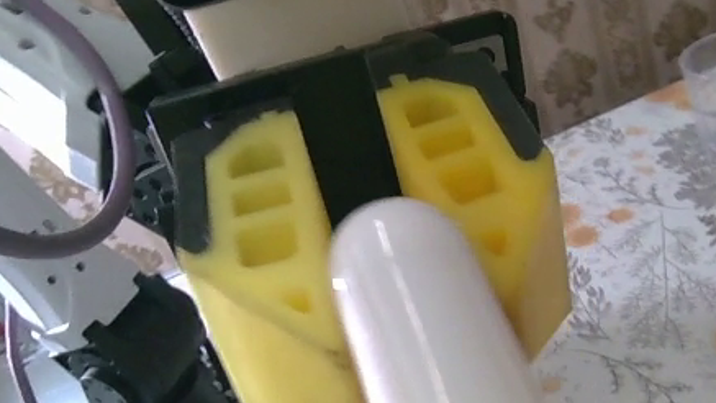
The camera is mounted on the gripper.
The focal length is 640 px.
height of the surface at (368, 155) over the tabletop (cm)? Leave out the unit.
27.7
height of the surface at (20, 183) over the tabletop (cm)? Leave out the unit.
24.3
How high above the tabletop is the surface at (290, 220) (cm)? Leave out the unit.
28.9
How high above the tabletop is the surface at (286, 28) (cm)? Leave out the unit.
30.4
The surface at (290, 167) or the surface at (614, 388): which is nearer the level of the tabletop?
surface at (614, 388)
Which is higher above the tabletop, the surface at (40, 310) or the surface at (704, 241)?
surface at (40, 310)
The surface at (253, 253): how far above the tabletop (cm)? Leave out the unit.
28.7
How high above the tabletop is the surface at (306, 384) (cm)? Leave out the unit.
27.4
